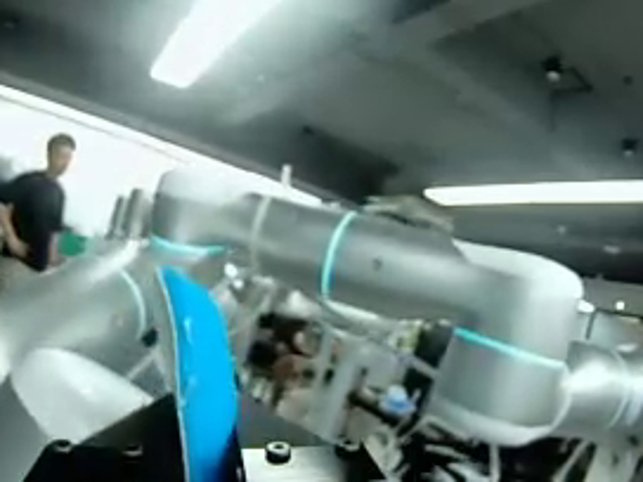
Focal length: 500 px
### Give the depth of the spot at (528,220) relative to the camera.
Roughly 220.6 inches.

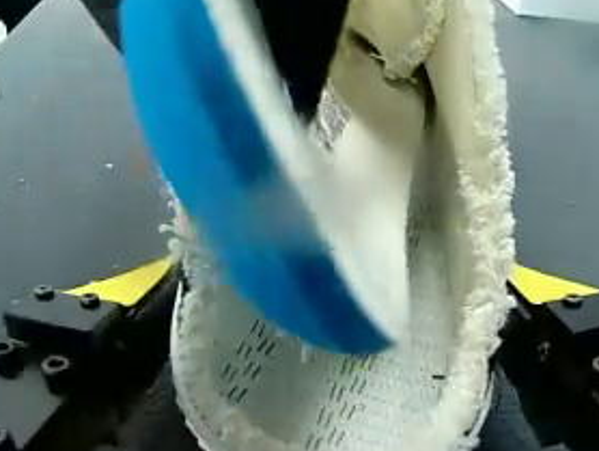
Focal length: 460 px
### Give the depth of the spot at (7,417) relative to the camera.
Roughly 2.1 inches.

